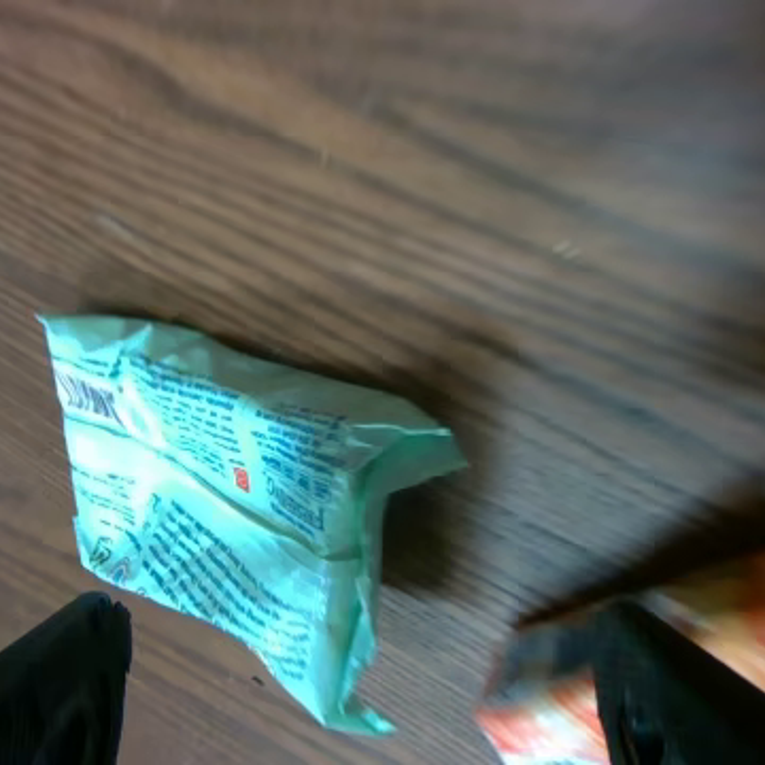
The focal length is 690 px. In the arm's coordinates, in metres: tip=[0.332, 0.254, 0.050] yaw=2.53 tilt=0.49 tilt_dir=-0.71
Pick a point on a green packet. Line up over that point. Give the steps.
Green packet: at (243, 457)
Going straight down, the gripper lands at: (511, 456)
Gap right in the image ≈ -0.048 m
Gap up in the image ≈ -0.001 m
Image right, in the arm's axes = (cos(yaw), sin(yaw)) = (cos(2.53), sin(2.53)) = (-0.819, 0.574)
Image up, in the arm's axes = (-sin(yaw), cos(yaw)) = (-0.574, -0.819)
Move = gap right * image right + gap up * image up = -0.048 * (-0.819, 0.574) + (-0.001) * (-0.574, -0.819) = (0.040, -0.027) m
Target = tip + move = (0.332, 0.254) + (0.040, -0.027) = (0.372, 0.227) m
Length of the move = sqrt(0.040^2 + (-0.027)^2) = 0.048 m
Lined up already (within 0.02 m)? 0.048 >= 0.02, so no
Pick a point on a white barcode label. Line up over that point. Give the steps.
White barcode label: at (88, 396)
Going straight down, the gripper lands at: (511, 456)
Gap right in the image ≈ -0.105 m
Gap up in the image ≈ -0.002 m
Image right, in the arm's axes = (cos(yaw), sin(yaw)) = (cos(2.53), sin(2.53)) = (-0.819, 0.574)
Image up, in the arm's axes = (-sin(yaw), cos(yaw)) = (-0.574, -0.819)
Move = gap right * image right + gap up * image up = -0.105 * (-0.819, 0.574) + (-0.002) * (-0.574, -0.819) = (0.087, -0.059) m
Target = tip + move = (0.332, 0.254) + (0.087, -0.059) = (0.419, 0.195) m
Length of the move = sqrt(0.087^2 + (-0.059)^2) = 0.105 m
Lined up already (within 0.02 m)? 0.105 >= 0.02, so no
